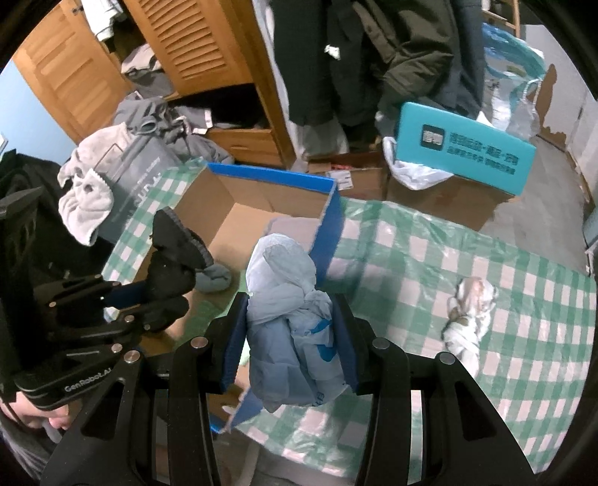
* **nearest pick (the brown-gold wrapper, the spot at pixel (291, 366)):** no brown-gold wrapper in view
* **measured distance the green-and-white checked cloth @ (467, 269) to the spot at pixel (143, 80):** 1.34 metres
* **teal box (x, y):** (464, 153)
